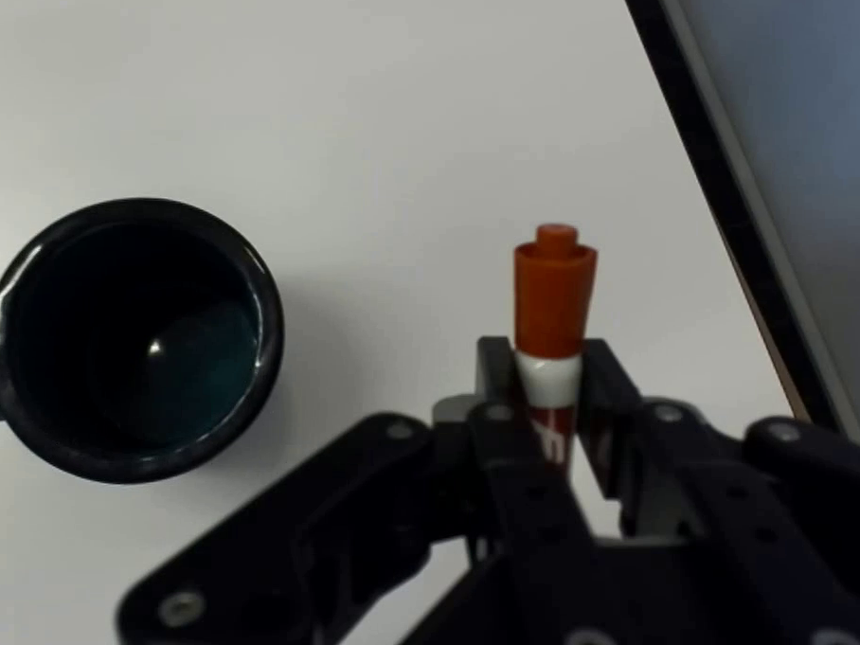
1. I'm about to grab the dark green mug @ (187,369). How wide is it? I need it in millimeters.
102 millimeters.
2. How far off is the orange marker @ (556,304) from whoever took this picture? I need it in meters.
0.148 meters.
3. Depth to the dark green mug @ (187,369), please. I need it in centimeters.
33.4 centimeters.
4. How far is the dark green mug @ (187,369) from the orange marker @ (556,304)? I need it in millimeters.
234 millimeters.
